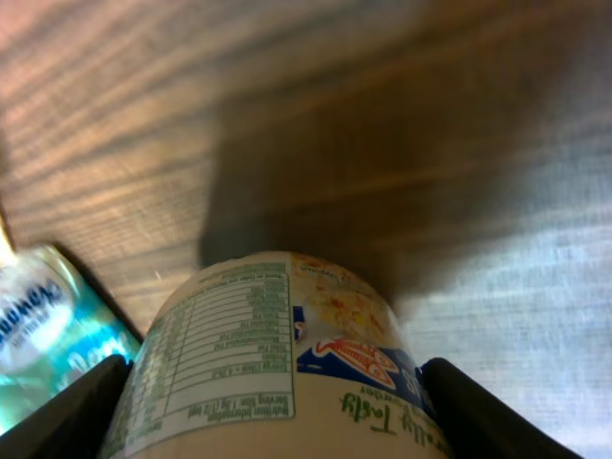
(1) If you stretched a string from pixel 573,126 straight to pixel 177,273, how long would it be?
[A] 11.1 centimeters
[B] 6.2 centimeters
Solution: [A] 11.1 centimeters
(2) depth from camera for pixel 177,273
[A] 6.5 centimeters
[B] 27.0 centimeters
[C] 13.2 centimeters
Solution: [C] 13.2 centimeters
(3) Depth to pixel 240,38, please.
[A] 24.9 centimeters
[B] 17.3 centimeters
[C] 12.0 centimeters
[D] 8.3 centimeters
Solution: [D] 8.3 centimeters
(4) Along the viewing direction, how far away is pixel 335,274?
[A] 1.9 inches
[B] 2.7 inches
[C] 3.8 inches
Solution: [C] 3.8 inches
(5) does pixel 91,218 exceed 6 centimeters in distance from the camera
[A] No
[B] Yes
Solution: [B] Yes
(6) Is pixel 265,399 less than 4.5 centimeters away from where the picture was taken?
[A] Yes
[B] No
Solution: [B] No
